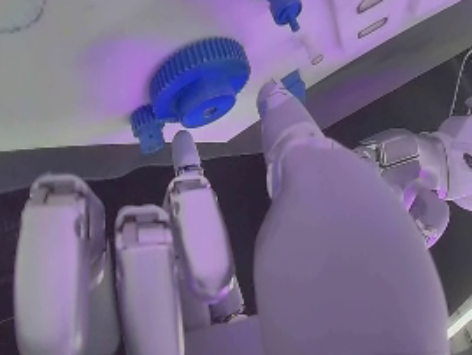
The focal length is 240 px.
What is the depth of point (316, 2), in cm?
11.4
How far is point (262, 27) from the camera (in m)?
0.118
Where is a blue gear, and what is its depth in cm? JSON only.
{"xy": [200, 83], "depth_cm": 11.5}
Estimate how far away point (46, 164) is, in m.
0.141
